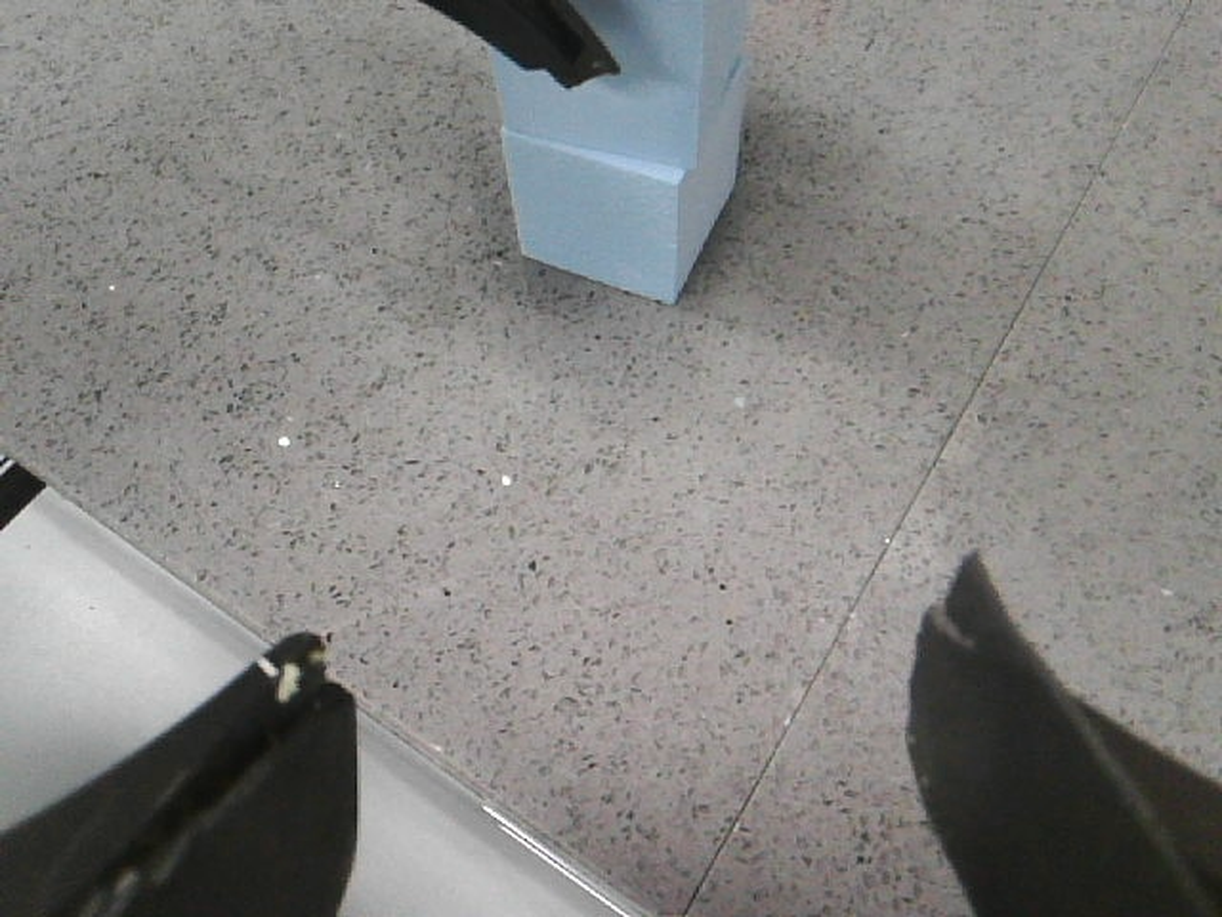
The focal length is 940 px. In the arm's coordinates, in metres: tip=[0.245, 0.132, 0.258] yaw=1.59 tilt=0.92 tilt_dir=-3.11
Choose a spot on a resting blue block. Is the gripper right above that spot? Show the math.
Resting blue block: at (621, 163)
Going straight down, the gripper lands at: (643, 870)
Gap right in the picture ≈ -0.001 m
Gap up in the picture ≈ 0.182 m
Picture right, in the arm's axes = (cos(yaw), sin(yaw)) = (cos(1.59), sin(1.59)) = (-0.019, 1.000)
Picture up, in the arm's axes = (-sin(yaw), cos(yaw)) = (-1.000, -0.019)
Move = gap right × picture right + gap up × picture up = -0.001 × (-0.019, 1.000) + 0.182 × (-1.000, -0.019) = (-0.182, -0.004) m
New position = tip + move = (0.245, 0.132) + (-0.182, -0.004) = (0.063, 0.128) m
Length of the move = √((-0.182)² + (-0.004)²) = 0.182 m
Lined up (within 0.02 m)? 0.182 ≥ 0.02, so no
